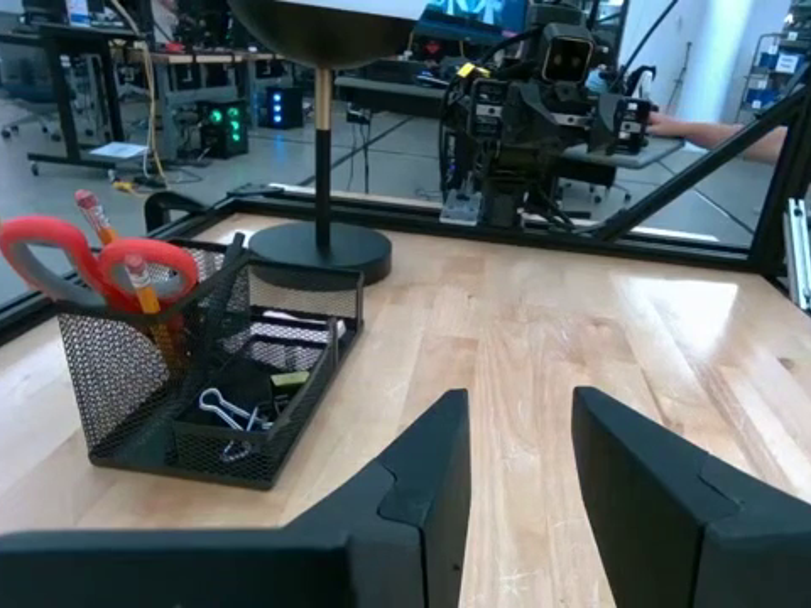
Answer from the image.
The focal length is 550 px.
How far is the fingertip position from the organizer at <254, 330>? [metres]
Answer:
0.306 metres
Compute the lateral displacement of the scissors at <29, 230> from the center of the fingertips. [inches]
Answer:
7.2 inches left
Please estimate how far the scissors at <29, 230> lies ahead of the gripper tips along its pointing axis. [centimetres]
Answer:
11.4 centimetres
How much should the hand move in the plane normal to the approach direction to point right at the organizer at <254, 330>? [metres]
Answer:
0.157 metres left and 0.085 metres down
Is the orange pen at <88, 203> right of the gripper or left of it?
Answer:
left
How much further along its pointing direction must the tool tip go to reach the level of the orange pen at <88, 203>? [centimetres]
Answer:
13.8 centimetres
